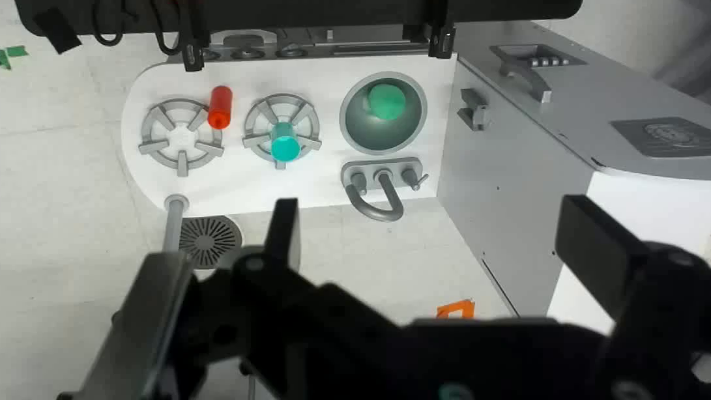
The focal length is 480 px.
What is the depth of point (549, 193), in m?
0.641
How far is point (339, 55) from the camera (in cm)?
83.5
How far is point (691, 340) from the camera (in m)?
0.084
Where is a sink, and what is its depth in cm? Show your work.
Pixel: (380, 134)
Edges: (339, 113), (427, 113)
Size in pixels = 427 - 339 = 88 px
Actual size ~ 16.8 cm
Depth = focal length * actual size / size in pixels = 480 * 16.8 / 88 = 91.6 cm
